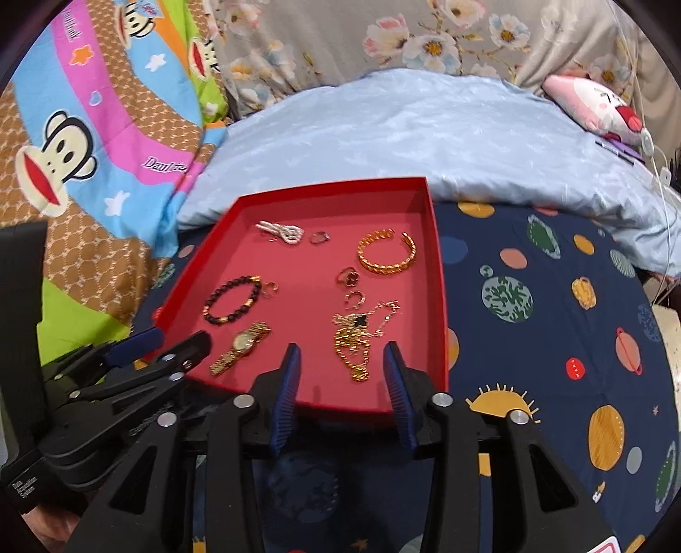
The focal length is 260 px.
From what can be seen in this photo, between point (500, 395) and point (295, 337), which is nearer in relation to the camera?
point (500, 395)

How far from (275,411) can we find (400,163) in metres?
0.34

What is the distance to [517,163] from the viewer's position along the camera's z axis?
289mm

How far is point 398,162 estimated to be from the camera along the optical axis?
1.055ft

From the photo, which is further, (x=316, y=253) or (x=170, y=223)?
(x=170, y=223)

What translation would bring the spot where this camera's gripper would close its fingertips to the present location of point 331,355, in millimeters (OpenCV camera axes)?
(-9, 17, 72)

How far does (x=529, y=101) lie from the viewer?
56.8cm

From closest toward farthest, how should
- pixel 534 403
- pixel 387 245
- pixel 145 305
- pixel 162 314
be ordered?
1. pixel 534 403
2. pixel 162 314
3. pixel 387 245
4. pixel 145 305

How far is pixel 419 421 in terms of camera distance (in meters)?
0.07

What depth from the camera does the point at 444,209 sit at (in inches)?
11.42

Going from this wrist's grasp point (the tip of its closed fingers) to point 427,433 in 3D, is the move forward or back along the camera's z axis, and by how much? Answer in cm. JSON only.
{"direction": "back", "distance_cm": 6.4}

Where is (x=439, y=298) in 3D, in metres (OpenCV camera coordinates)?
(0.066, 0.008, 0.170)

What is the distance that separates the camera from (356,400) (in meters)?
0.17

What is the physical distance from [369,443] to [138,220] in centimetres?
43.7

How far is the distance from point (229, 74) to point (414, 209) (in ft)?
3.13

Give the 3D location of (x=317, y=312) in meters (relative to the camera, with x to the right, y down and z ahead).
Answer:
(-0.021, 0.023, 0.231)

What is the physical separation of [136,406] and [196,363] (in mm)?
70

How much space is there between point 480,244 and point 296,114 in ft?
2.23

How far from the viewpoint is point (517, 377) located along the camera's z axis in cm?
15.3

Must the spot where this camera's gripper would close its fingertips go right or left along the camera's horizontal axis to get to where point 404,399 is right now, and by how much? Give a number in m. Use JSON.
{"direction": "right", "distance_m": 0.020}

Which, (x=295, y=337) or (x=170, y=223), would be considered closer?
(x=295, y=337)

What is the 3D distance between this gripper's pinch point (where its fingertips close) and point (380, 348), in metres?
0.07

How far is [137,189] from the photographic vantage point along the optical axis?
1.187 ft

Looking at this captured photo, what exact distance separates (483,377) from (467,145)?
35.5cm

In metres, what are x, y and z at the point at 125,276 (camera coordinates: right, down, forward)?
(-0.319, -0.015, 0.293)

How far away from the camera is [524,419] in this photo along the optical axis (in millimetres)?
60

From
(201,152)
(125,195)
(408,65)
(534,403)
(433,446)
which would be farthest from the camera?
(408,65)
